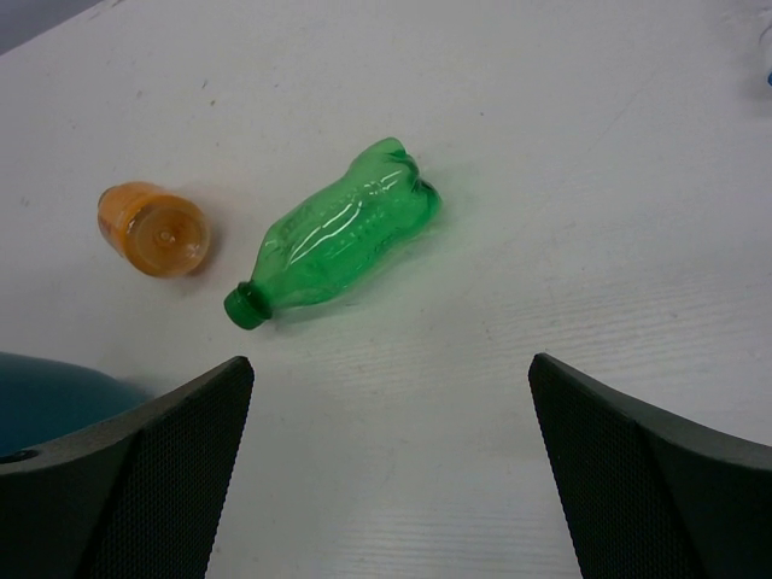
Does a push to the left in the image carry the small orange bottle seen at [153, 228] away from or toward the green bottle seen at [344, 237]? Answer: away from
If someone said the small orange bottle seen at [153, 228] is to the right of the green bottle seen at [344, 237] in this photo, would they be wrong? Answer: yes
